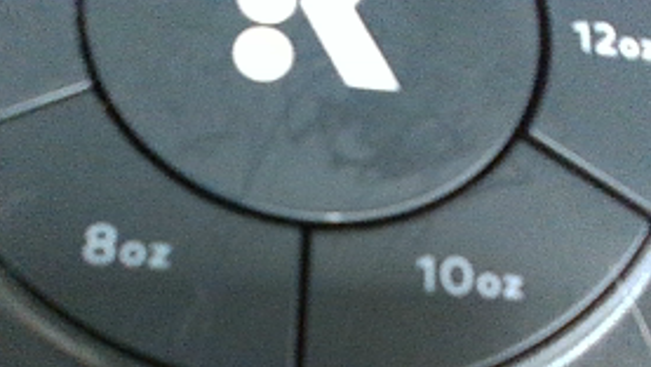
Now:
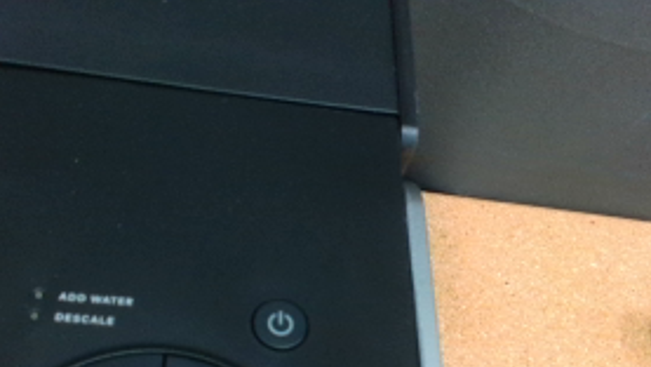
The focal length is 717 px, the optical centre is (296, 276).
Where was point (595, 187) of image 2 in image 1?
out of view
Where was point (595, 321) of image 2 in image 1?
out of view
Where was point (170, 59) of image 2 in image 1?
out of view
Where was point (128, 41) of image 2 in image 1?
out of view
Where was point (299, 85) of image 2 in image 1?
out of view
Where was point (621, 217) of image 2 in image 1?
out of view
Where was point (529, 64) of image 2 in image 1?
out of view
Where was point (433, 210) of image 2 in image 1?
out of view
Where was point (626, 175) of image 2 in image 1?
out of view
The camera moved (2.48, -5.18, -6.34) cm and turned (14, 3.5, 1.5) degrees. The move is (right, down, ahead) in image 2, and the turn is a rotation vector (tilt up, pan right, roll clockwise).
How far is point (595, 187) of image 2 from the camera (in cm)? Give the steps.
Same point in image 1: out of view, so can't triangulate
Depth ≈ 54.8 cm
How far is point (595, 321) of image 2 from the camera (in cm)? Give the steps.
Same point in image 1: out of view, so can't triangulate
Depth ≈ 53.7 cm
